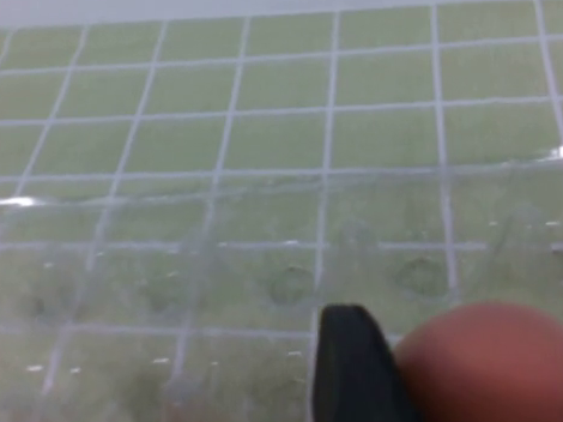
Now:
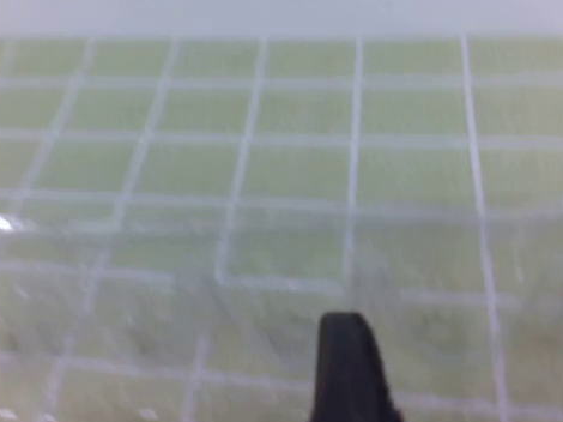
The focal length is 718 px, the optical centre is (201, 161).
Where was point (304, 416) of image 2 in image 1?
[303, 358]
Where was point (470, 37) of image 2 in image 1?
[439, 6]
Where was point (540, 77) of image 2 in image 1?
[503, 41]
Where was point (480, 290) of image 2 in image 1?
[455, 238]
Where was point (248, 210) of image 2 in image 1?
[241, 179]
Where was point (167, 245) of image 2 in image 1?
[168, 216]
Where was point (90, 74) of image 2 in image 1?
[83, 61]
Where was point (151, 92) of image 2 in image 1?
[142, 75]
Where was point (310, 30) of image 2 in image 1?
[289, 8]
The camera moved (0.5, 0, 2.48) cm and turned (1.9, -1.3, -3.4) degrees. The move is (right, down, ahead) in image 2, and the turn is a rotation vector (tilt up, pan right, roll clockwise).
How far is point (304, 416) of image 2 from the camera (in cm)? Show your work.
Same point in image 1: (303, 358)
Lens distortion: small
Corrected for the turn = (303, 358) rotated by (-1.9, 1.3, 3.4) degrees = (308, 391)
Disparity in y = 391 - 416 = -25 px
Pixels from centre = 391 - 161 = 230 px
Depth = (focal length × move down - pixels from centre × move ahead) / disparity = (718 × 0 - 230 × 2.48) / (-25) = (0 - 570.4) / (-25) = -570.4 / (-25) = 22.8 cm
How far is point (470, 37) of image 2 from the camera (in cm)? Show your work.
Same point in image 1: (439, 6)
Lens distortion: small
Corrected for the turn = (439, 6) rotated by (-1.9, 1.3, 3.4) degrees = (464, 44)
Disparity in y = 44 - 37 = 7 px, too small to triangulate
Depth ≈ 35.3 cm
